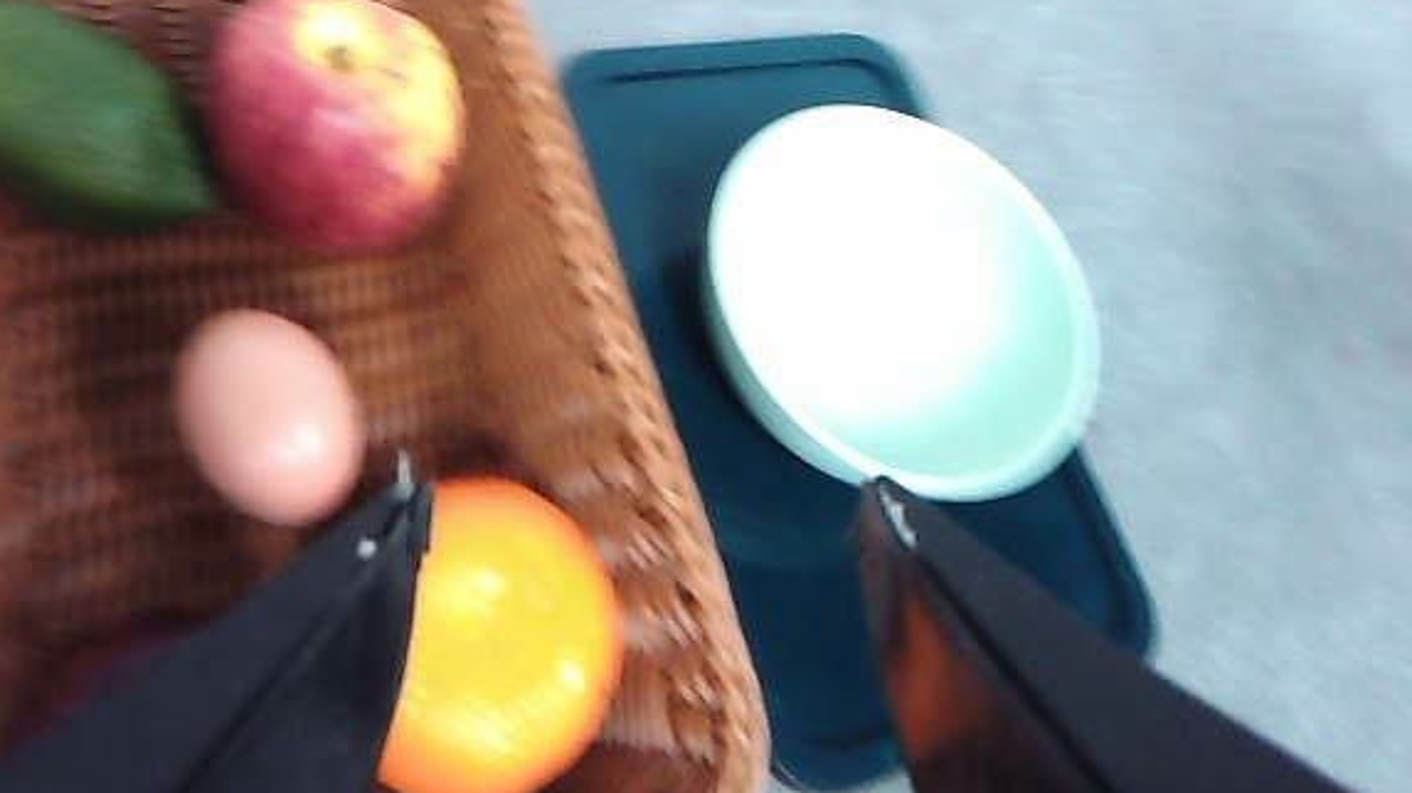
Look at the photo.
Seen from the camera, the red apple seen at (x=336, y=109) lies at a depth of 30.6 centimeters.
The length of the egg seen at (x=264, y=405) is about 6.1 centimeters.
In this image, the depth of the egg seen at (x=264, y=405) is roughly 29.5 centimeters.
Measured in 3D, the distance from the red apple seen at (x=336, y=109) to the orange fruit seen at (x=516, y=634) is 14.6 centimeters.
